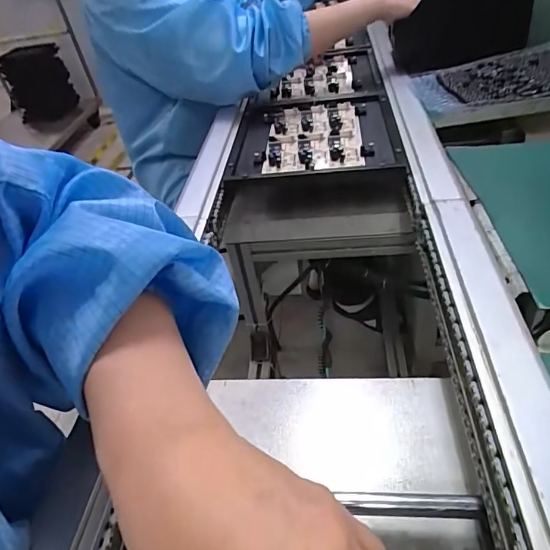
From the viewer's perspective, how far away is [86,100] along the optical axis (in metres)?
2.442

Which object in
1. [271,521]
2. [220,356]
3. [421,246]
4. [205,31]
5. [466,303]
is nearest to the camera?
[271,521]

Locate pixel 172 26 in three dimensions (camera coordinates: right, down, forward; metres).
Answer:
(-0.165, -0.399, 0.724)

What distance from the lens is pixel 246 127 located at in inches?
29.04

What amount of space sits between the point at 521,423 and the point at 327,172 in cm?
37.1

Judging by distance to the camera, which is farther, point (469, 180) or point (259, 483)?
point (469, 180)

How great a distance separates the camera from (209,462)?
0.601 feet

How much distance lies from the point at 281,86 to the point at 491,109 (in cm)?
35.9

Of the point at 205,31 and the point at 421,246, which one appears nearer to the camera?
the point at 421,246

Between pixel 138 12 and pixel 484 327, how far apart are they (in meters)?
0.693

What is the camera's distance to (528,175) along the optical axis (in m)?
0.517

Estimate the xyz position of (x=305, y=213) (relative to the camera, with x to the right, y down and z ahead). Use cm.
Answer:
(4.8, -9.5, 70.3)

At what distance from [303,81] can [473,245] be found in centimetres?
53.3

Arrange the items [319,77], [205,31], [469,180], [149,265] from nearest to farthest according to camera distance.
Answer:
[149,265]
[469,180]
[205,31]
[319,77]

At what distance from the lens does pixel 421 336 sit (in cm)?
126.0

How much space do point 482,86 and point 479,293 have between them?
0.461 metres

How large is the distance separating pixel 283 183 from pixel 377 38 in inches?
20.89

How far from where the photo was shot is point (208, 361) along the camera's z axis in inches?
11.21

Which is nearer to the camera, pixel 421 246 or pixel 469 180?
pixel 421 246

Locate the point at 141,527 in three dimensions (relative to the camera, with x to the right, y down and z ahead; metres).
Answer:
(-0.051, 0.097, 0.174)

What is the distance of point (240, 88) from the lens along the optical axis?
2.408 ft

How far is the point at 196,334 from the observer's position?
288 mm

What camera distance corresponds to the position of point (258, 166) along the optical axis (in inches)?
24.69
